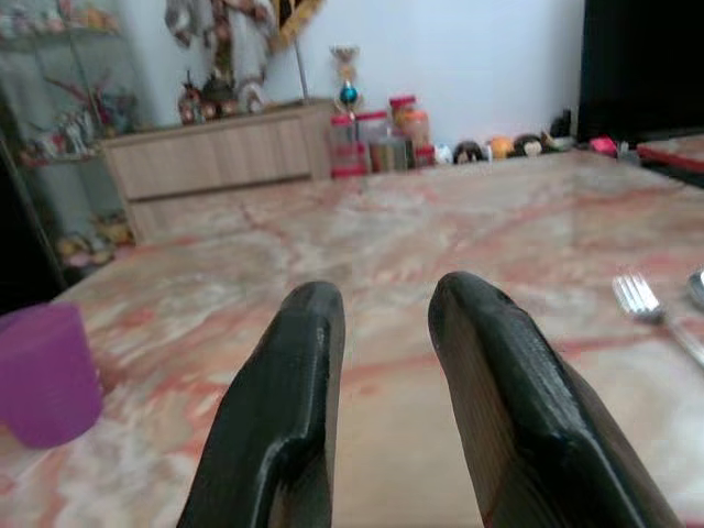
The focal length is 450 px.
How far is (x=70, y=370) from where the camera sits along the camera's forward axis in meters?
0.32

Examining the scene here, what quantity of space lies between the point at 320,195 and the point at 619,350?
0.70 m

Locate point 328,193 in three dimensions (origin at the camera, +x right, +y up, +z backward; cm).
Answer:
(-5.8, 15.9, -94.8)

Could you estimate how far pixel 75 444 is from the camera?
328 mm

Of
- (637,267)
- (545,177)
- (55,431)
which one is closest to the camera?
(55,431)

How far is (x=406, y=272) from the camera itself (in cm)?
52.8

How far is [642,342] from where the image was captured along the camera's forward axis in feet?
1.11

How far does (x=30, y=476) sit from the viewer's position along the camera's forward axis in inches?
11.94

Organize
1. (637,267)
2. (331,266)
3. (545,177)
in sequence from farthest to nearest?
(545,177) → (331,266) → (637,267)

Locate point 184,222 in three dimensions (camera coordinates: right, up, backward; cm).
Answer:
(-34.6, 9.2, -89.9)

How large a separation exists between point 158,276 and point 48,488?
0.39m

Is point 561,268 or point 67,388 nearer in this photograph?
point 67,388

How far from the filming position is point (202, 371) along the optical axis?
393 mm

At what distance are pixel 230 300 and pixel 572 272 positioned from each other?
37.9 cm

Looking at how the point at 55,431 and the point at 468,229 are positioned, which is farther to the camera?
the point at 468,229

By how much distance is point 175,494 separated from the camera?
272mm

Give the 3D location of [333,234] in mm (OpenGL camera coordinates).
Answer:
(-35, 52, -709)

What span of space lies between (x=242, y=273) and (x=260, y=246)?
0.375ft

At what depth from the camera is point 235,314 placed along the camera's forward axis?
19.22 inches

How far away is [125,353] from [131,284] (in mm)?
220

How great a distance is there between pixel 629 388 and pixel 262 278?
41.8 centimetres

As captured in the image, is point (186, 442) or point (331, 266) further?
point (331, 266)

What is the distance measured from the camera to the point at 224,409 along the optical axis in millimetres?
63
